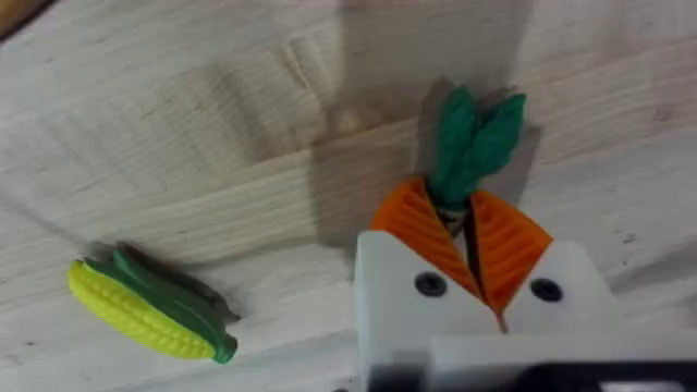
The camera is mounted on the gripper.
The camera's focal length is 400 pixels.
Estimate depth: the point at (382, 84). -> 17.4cm
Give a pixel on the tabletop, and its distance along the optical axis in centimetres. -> (219, 131), 17.8cm
